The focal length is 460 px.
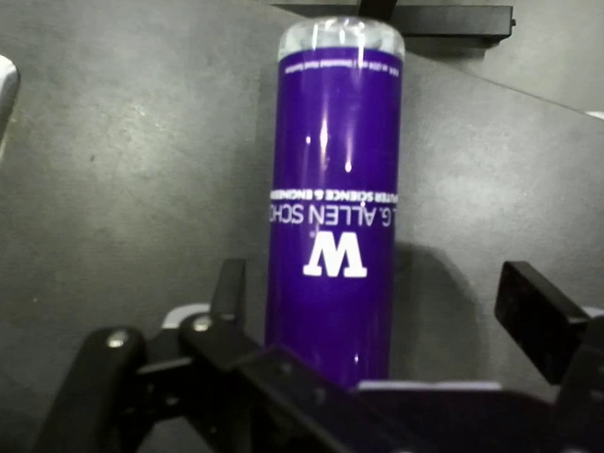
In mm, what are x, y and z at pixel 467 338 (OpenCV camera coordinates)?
(70, 48, 199)

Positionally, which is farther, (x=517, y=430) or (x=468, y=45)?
(x=468, y=45)

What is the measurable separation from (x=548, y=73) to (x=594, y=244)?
100.7cm

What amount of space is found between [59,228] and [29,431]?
9.4cm

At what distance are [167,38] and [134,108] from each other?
0.034 meters

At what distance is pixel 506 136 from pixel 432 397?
0.141 meters

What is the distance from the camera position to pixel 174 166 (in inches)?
8.03

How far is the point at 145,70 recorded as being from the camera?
0.669ft

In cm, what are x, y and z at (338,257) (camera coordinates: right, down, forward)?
(1.2, 1.0, 15.1)

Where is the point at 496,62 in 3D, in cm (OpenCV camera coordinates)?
(43.4, -36.6, 104.4)

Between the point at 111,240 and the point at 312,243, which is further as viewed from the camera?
the point at 111,240

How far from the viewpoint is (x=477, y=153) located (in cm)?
19.8

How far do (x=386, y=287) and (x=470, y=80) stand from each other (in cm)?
10.0

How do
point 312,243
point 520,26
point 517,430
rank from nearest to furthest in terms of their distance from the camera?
point 517,430, point 312,243, point 520,26

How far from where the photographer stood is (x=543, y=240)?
0.647ft

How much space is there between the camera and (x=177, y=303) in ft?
0.671

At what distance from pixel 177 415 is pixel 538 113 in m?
0.181

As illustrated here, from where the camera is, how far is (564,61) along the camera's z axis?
1039 millimetres

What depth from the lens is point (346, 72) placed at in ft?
0.494

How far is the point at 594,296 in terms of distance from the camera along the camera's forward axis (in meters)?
0.197

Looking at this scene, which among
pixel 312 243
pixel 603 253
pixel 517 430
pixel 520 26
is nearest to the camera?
pixel 517 430

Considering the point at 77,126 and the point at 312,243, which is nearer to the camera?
the point at 312,243

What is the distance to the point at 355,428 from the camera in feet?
0.240
